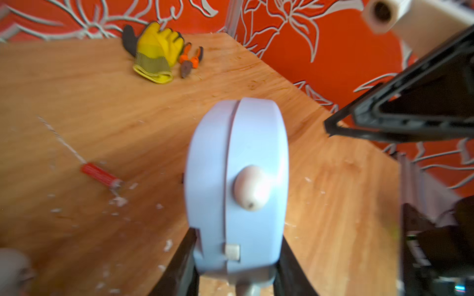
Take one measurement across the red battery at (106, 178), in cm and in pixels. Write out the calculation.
Actual size ≈ 5.0 cm
Edge pixels: (83, 165), (119, 186)
Apparent size = sqrt((119 - 83)^2 + (186 - 165)^2) = 42 px
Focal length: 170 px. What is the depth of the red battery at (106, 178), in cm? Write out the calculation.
Depth = focal length * actual size / apparent size = 170 * 5.0 / 42 = 20.2 cm
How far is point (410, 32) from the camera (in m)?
0.164
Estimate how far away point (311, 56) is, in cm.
55.8
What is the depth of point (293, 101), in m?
0.487
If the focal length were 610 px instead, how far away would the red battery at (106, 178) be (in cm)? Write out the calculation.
Depth = focal length * actual size / apparent size = 610 * 5.0 / 42 = 72.6 cm
